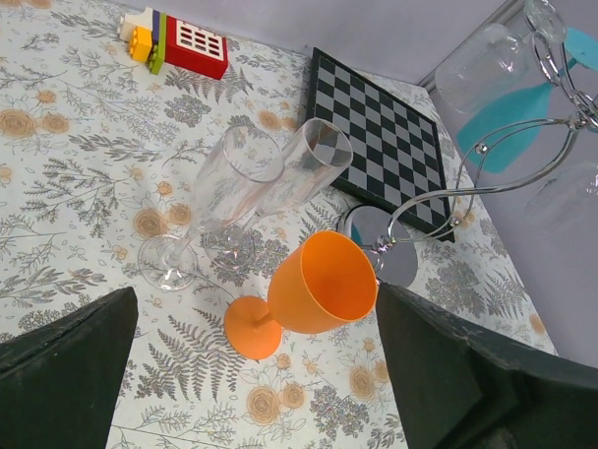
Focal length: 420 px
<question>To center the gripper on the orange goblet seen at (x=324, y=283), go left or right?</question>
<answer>Right</answer>
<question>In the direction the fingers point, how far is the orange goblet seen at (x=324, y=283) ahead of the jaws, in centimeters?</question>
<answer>15.6 cm</answer>
